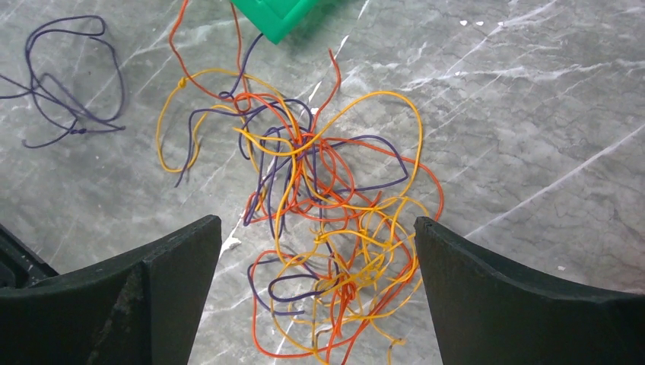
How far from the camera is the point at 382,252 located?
0.797 feet

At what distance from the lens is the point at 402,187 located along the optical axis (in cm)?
23.9

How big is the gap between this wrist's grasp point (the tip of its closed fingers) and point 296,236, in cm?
11.3

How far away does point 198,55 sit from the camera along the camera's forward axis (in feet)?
0.90

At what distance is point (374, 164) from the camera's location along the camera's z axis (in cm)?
24.4

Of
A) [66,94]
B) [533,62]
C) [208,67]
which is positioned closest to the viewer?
[533,62]

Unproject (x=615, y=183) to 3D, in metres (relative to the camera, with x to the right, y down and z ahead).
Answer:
(0.185, 0.002, 0.210)

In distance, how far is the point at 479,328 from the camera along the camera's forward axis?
8.5 cm

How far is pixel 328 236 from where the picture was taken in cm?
24.9

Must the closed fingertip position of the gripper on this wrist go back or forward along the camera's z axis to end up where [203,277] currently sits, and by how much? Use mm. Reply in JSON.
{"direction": "back", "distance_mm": 20}

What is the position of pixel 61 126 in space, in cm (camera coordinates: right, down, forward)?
(-25.2, -5.1, 30.8)

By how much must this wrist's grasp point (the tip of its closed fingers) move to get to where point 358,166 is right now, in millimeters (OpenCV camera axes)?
(28, -29, 97)

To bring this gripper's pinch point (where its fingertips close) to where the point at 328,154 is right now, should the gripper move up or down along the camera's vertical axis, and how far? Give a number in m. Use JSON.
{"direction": "up", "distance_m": 0.038}

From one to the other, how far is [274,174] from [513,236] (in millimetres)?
178

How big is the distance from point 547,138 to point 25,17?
0.47 m

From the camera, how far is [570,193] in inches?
8.49

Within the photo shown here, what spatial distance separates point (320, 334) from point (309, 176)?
0.12 meters

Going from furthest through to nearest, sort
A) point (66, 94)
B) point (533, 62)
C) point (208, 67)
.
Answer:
point (66, 94) → point (208, 67) → point (533, 62)

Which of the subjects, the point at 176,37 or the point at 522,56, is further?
the point at 176,37

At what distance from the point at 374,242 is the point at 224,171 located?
5.25 inches

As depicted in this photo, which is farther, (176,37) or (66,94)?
(66,94)

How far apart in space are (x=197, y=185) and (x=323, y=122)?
0.12 metres

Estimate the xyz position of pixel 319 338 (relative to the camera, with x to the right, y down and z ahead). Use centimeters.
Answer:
(-0.7, 12.2, 25.4)

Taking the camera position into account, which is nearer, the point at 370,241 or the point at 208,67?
the point at 370,241

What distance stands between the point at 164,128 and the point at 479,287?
10.92 inches

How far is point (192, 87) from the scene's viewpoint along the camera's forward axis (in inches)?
10.87

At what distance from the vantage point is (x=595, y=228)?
213mm
